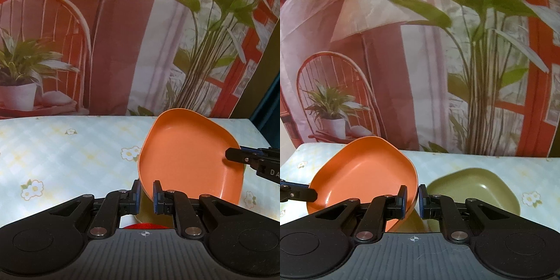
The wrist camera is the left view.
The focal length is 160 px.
Operator: I need to know which of the table at x=51, y=155 and the orange plate at x=187, y=155 is farther from the camera.
Robot: the table
Operator: How far is the printed backdrop at x=105, y=54 from where the picture was taken? Give it in mm.
Robot: about 338 millimetres
Operator: I'm trying to tell which is farther from the camera, the spot at pixel x=202, y=33 or the spot at pixel x=232, y=180.
Robot: the spot at pixel x=202, y=33
Operator: What's the distance from my viewpoint to the spot at pixel x=16, y=82? Give it in mm.
Robot: about 313 millimetres
